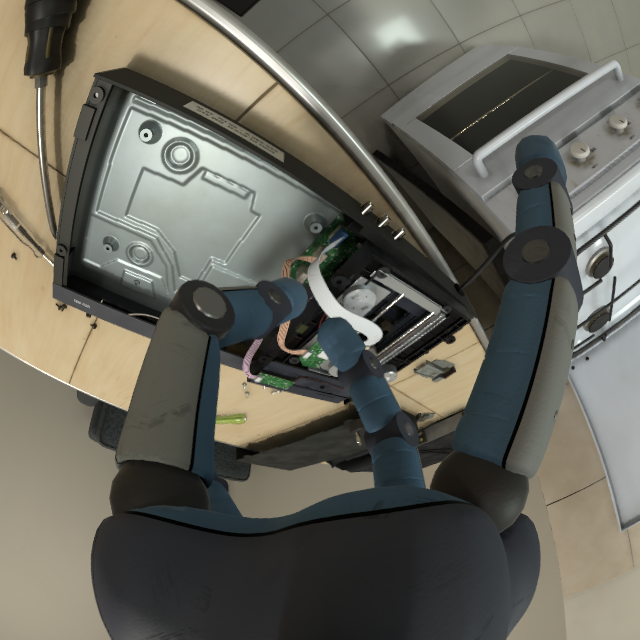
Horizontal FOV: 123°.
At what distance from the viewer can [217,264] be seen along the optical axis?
24.5 cm

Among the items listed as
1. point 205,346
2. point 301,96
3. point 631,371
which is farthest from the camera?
point 631,371

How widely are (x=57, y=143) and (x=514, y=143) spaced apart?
63.7 centimetres

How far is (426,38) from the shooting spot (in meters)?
0.646

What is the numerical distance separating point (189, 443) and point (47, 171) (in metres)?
0.239

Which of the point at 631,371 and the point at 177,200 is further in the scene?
the point at 631,371

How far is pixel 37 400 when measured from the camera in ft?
3.523

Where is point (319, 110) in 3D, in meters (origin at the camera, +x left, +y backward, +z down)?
(0.000, -0.161, -0.136)

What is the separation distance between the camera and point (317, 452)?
0.603 m

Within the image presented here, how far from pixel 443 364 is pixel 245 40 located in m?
0.450

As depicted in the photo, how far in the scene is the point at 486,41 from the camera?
620 millimetres

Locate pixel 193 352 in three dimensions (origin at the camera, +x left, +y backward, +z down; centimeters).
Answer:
(2.8, -6.1, 0.7)

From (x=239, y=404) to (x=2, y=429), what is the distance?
1.589 meters

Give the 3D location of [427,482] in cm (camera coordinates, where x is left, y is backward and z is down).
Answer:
(-45.0, -106.8, 67.9)

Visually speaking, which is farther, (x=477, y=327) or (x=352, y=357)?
(x=477, y=327)

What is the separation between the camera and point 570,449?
553 millimetres

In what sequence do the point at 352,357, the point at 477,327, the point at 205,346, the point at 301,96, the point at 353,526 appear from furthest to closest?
the point at 477,327
the point at 301,96
the point at 352,357
the point at 205,346
the point at 353,526

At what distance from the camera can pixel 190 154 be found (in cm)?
17.0

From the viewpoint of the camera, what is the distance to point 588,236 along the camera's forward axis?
325mm

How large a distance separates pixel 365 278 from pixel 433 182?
45.08 inches

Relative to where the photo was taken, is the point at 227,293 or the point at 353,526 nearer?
the point at 353,526

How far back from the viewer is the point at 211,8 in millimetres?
98

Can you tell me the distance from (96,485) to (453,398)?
176.9 centimetres
